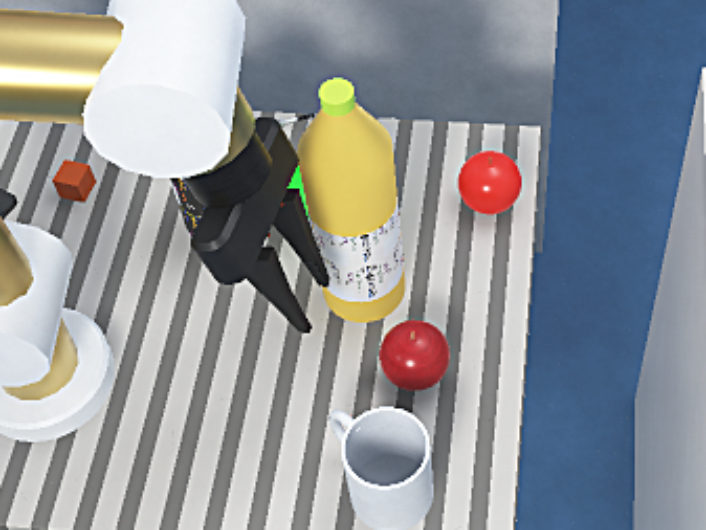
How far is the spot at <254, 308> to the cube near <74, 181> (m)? 0.26 metres
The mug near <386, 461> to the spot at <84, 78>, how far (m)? 0.51 metres
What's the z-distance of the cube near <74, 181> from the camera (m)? 1.40 metres
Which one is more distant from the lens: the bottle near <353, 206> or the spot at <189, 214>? the spot at <189, 214>
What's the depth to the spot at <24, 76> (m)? 0.89 metres
